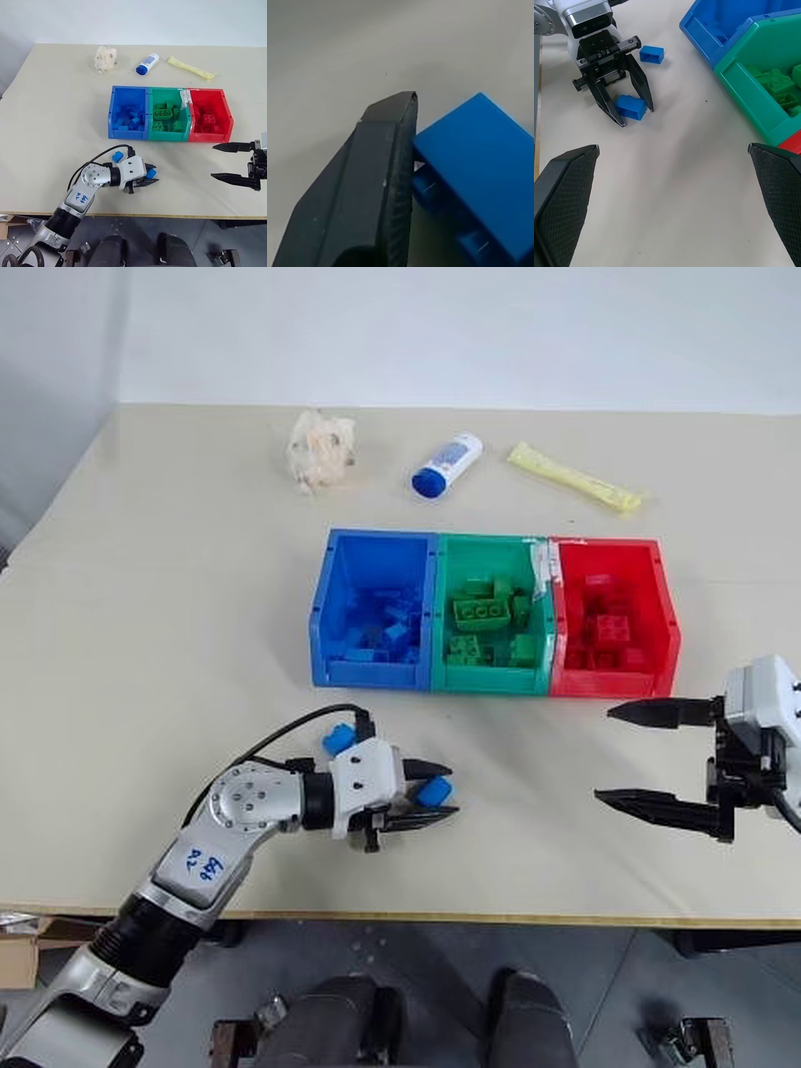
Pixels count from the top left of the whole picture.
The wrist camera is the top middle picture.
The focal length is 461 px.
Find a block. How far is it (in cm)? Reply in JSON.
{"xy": [502, 180], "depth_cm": 8.7}
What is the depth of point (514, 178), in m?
0.087
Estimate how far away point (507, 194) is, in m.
0.085
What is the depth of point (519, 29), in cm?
13.4
